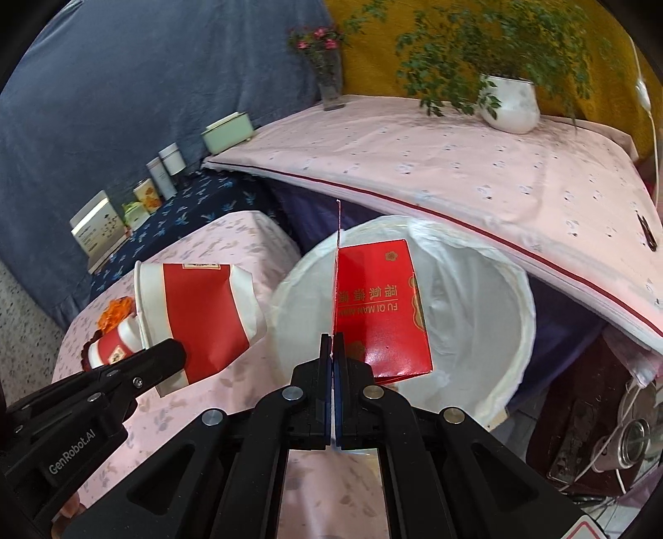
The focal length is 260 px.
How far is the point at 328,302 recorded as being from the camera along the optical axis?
0.336 m

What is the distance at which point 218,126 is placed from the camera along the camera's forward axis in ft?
2.478

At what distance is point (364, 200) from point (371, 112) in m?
0.556

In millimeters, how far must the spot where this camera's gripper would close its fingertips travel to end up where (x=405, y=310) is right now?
45

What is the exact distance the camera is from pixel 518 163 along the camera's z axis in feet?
1.036

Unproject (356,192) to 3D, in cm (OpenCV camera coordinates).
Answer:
(3.4, -12.9, 37.0)

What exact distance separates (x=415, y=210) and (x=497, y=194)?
11.4 centimetres

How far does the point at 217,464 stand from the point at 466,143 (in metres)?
0.552

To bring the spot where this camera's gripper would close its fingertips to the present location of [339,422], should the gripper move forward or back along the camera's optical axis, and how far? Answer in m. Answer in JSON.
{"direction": "back", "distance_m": 0.058}

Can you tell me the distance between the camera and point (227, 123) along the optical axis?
2.515 feet

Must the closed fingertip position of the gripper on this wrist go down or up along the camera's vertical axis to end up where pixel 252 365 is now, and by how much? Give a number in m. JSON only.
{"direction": "down", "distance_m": 0.047}

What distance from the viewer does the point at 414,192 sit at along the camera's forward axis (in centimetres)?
30.4

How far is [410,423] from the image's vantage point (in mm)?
63

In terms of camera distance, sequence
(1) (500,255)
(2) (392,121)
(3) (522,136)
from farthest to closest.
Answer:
(2) (392,121), (3) (522,136), (1) (500,255)

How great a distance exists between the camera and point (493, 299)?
240mm

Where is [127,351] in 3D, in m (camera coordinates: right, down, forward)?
(-0.241, 0.085, 0.221)

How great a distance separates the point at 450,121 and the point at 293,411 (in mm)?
698

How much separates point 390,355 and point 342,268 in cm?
6.6

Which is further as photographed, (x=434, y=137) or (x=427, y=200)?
(x=434, y=137)

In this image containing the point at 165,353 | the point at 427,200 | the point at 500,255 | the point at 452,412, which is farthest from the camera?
the point at 427,200

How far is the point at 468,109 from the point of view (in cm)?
43.6

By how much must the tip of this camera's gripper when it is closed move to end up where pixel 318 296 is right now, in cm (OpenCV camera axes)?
(-1.9, -1.5, 18.6)

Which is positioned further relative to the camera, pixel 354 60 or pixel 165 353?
pixel 354 60

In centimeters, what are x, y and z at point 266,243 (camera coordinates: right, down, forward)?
(-11.2, -6.0, 42.0)

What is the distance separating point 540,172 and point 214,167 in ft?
3.136

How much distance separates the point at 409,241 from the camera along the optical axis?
0.302 m

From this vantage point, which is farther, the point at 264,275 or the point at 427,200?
the point at 264,275
